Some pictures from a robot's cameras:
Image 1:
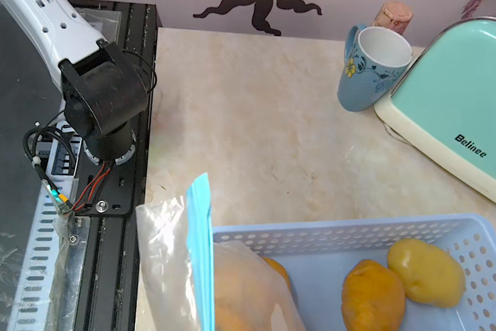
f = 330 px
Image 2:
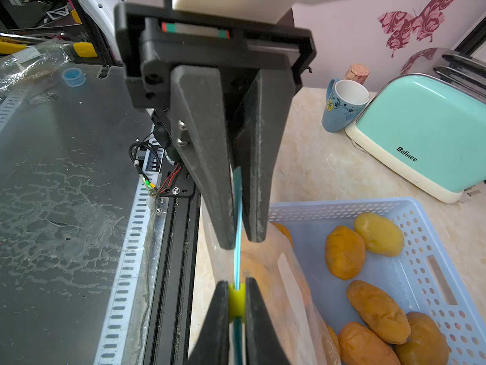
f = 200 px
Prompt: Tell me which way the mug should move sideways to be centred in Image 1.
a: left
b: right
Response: a: left

